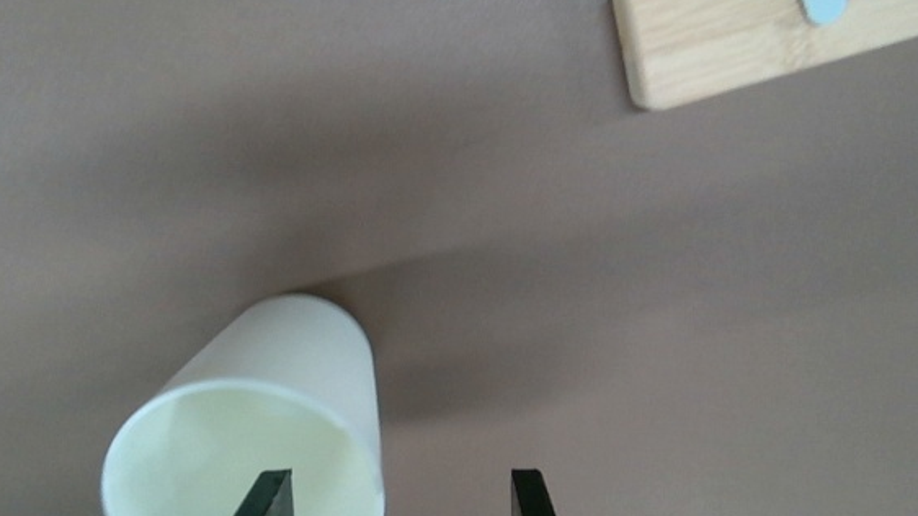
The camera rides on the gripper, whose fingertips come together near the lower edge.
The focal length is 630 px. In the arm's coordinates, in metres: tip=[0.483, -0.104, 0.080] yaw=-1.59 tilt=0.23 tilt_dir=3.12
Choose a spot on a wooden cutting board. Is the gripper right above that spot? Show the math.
Wooden cutting board: pixel (706, 4)
Going straight down, the gripper lands at: (409, 348)
Offset right in the image ≈ 0.094 m
Offset up in the image ≈ 0.121 m
Image right, in the arm's axes = (cos(yaw), sin(yaw)) = (cos(-1.59), sin(-1.59)) = (-0.019, -1.000)
Image up, in the arm's axes = (-sin(yaw), cos(yaw)) = (1.000, -0.019)
Move = offset right · image right + offset up · image up = 0.094 · (-0.019, -1.000) + 0.121 · (1.000, -0.019) = (0.119, -0.096) m
Target = tip + move = (0.483, -0.104) + (0.119, -0.096) = (0.602, -0.200) m
Length of the move = √(0.119² + (-0.096)²) = 0.153 m
Lined up (within 0.02 m)? 0.153 ≥ 0.02, so no
